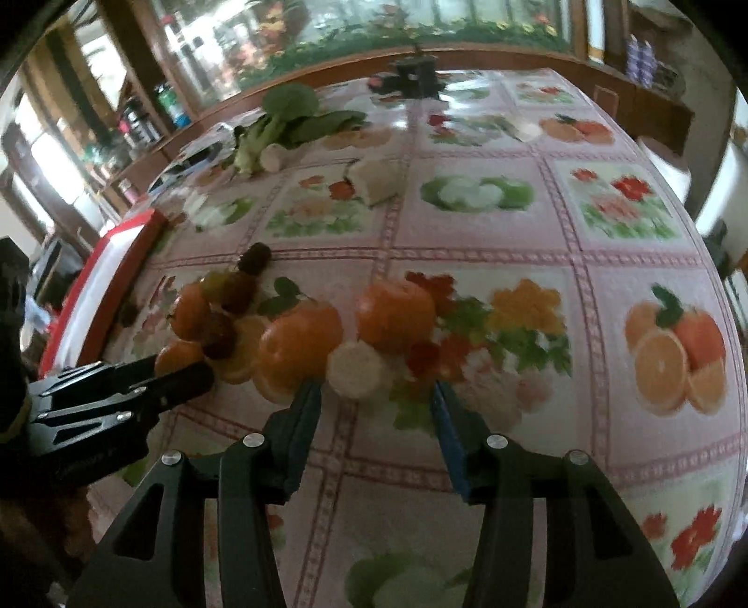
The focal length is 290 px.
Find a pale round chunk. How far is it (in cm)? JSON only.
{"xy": [359, 370], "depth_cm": 11.3}
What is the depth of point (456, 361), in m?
0.131
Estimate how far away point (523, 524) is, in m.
0.044
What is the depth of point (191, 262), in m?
0.228
